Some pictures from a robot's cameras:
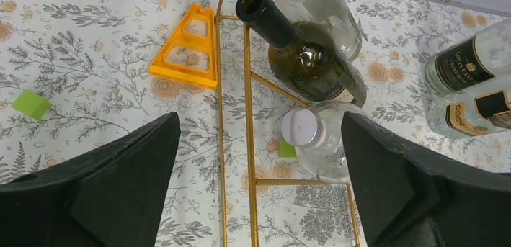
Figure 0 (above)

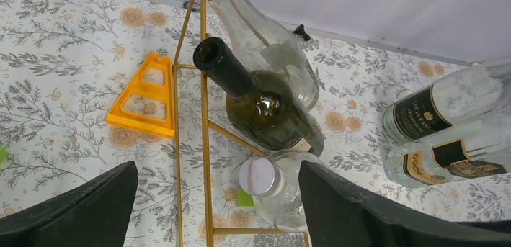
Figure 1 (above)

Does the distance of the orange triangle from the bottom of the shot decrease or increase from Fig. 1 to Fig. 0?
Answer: Increase
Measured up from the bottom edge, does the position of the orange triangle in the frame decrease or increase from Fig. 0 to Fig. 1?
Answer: Decrease
